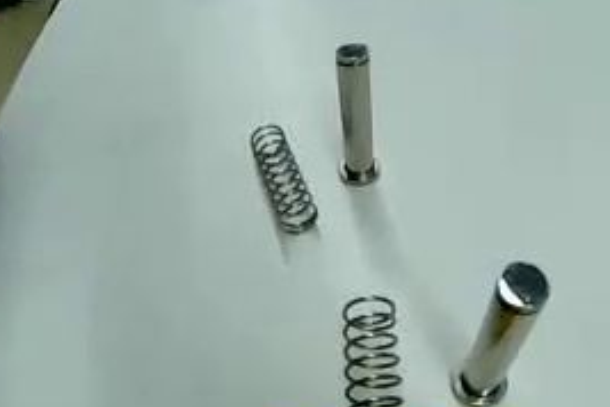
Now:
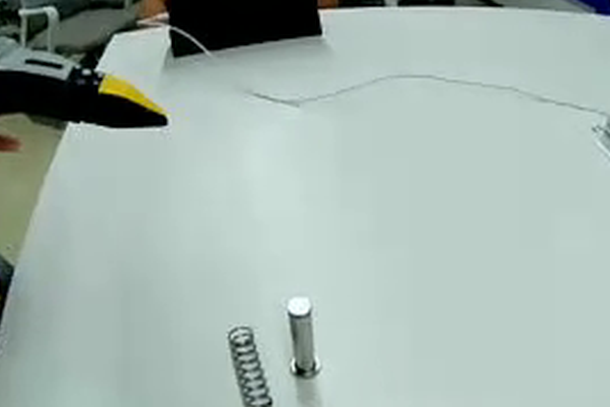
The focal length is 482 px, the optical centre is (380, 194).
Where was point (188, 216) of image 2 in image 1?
[196, 43]
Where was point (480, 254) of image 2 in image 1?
[555, 54]
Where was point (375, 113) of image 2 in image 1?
out of view
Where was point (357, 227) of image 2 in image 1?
[403, 32]
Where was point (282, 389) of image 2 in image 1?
[329, 197]
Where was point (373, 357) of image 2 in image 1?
[449, 157]
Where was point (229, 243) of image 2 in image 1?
[247, 60]
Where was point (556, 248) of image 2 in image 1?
out of view
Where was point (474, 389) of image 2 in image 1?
[586, 189]
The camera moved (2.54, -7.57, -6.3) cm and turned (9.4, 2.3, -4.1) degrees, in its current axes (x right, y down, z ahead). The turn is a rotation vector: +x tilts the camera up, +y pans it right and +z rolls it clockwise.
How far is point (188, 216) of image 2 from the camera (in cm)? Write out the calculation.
Match in image 1: (196, 43)
Lens distortion: too large to triangulate
Depth ≈ 35.6 cm
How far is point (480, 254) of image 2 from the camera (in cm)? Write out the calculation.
Match in image 1: (555, 54)
Lens distortion: too large to triangulate
Depth ≈ 34.4 cm
